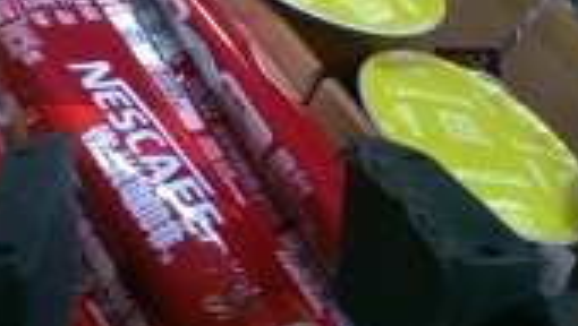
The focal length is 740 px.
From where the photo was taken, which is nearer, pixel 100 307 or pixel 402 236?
pixel 402 236

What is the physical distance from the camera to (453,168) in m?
0.140

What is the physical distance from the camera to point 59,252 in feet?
0.257

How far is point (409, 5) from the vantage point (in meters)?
0.166

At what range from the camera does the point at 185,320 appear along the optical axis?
105mm

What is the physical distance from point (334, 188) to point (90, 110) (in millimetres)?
44

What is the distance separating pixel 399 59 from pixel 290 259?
60 mm

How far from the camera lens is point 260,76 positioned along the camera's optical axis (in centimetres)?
13.6

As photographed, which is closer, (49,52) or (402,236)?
(402,236)

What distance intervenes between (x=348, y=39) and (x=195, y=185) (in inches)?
2.26

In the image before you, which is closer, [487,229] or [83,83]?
[487,229]

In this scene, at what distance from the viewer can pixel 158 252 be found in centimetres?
10.7

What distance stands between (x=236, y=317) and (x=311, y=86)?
59mm

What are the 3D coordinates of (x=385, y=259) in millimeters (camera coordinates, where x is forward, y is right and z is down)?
(87, 10, 11)

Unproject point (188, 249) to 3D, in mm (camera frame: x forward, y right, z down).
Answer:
(107, -15, 13)

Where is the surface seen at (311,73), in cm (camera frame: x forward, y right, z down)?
(14.6, 0.4, -1.7)

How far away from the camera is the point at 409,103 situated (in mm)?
150

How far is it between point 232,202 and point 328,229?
0.062 feet

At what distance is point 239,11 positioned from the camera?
156 millimetres

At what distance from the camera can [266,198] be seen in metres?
0.132

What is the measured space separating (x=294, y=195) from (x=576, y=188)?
0.199 ft
